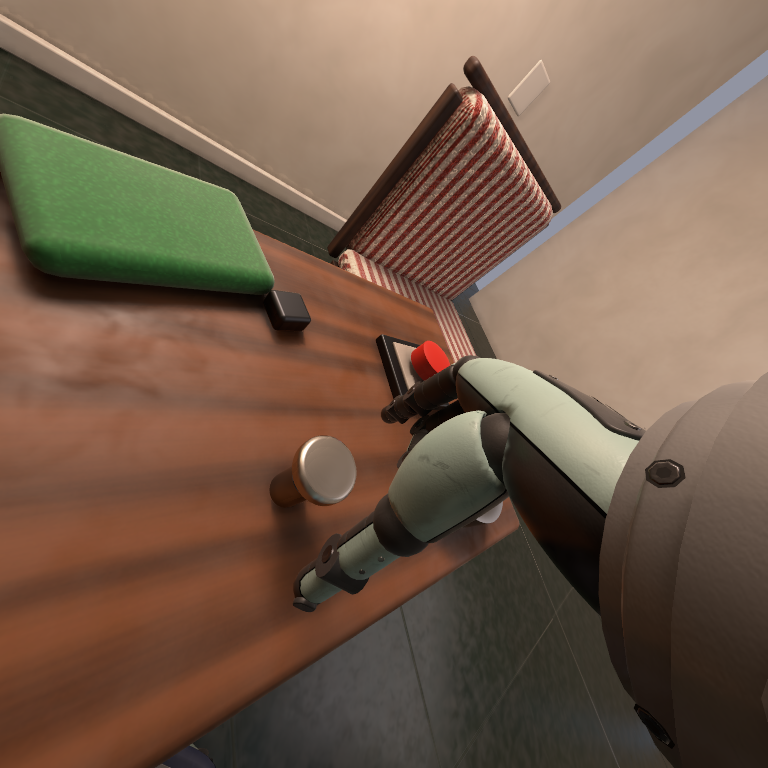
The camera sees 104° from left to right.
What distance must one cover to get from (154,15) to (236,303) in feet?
5.639

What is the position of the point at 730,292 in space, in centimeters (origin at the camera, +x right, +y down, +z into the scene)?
(239.6, -63.3, 207.3)

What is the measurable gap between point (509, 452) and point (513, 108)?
2434 mm

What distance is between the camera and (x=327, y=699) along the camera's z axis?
85.0cm

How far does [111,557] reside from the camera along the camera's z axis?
0.151m

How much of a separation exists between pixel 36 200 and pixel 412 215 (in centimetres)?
104.1

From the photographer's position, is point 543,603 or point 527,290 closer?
point 543,603

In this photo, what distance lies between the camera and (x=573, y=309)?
2740 mm

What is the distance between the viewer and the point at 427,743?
97.6cm

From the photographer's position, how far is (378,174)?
187.6 cm

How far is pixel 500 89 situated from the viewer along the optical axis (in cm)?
163.9

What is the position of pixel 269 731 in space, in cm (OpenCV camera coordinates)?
(-28.3, 86.0, 74.2)

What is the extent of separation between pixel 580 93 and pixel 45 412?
2.713 metres

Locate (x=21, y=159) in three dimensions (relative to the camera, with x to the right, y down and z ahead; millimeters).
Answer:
(-220, -136, 182)

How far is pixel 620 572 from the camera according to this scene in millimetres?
41

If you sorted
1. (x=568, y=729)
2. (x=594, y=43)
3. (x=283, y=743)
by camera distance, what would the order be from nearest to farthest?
(x=283, y=743) < (x=568, y=729) < (x=594, y=43)

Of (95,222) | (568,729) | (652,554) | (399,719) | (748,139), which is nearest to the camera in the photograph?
(652,554)

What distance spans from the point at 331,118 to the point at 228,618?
6.741 feet

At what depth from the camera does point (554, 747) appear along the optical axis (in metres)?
1.321

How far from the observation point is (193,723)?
0.144m

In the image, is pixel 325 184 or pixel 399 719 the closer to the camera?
pixel 399 719

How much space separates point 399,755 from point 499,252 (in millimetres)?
1831

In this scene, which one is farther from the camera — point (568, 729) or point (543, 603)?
point (543, 603)
